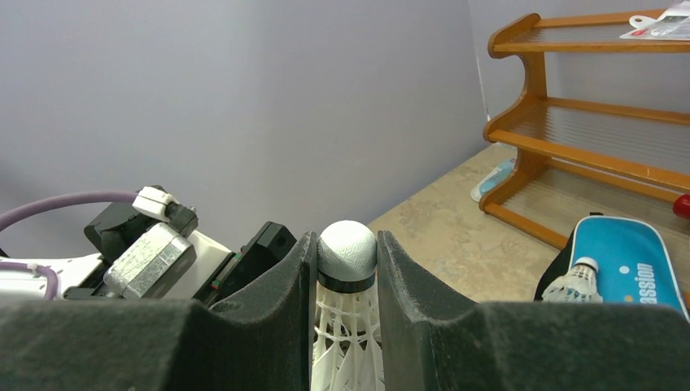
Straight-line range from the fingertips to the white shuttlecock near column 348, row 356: 2.1 in.
